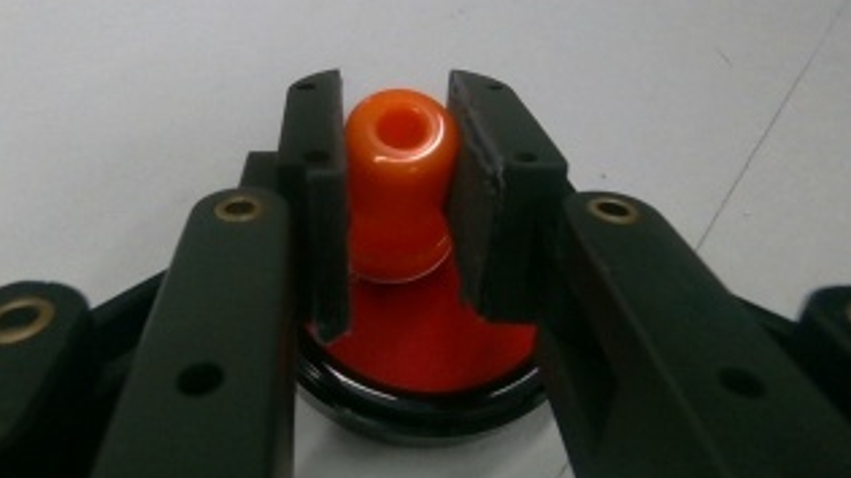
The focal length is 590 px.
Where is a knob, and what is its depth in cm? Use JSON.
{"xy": [398, 174], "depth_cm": 9.3}
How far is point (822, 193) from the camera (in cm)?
14.0
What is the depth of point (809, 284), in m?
0.126
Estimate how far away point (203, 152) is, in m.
0.141
